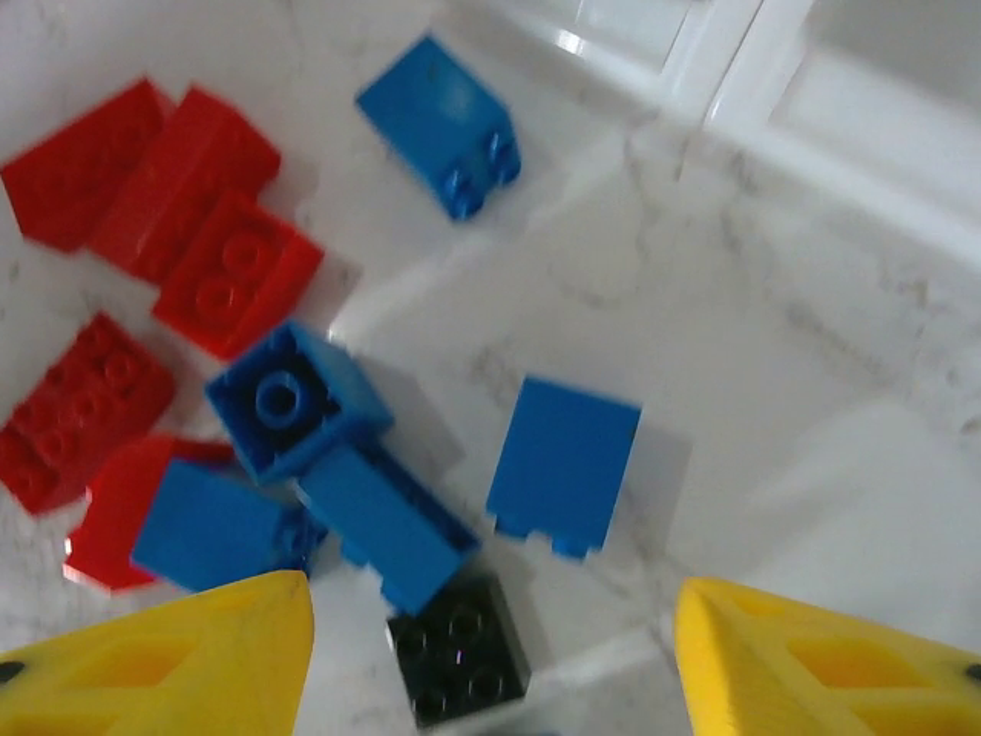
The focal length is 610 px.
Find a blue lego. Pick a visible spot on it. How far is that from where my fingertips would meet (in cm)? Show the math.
Where the fingertips would meet: at (494, 605), depth ≈ 9.3 cm
Blue lego: at (426, 106), depth ≈ 17.7 cm
Forward = object depth - fingertip depth = 17.7 - 9.3 = 8.4 cm
Right of the fingertips ≈ -1.9 cm
Down from the fingertips ≈ -11.4 cm
Total distance = sqrt(forward^2 + right^2 + down^2) = sqrt(8.4^2 + (-1.9)^2 + (-11.4)^2) = 14.3 cm
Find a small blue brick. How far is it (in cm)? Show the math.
Position in the image: (570, 437)
Edges: (542, 531), (583, 393)
Apparent span = sqrt((583 - 542)^2 + (531 - 393)^2) = 144 px
Actual span ≈ 3.7 cm
Depth = focal length * actual span / apparent span = 610 * 3.7 / 144 = 15.7 cm
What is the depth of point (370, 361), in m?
0.201
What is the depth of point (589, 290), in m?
0.193
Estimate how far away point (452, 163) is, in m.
0.174
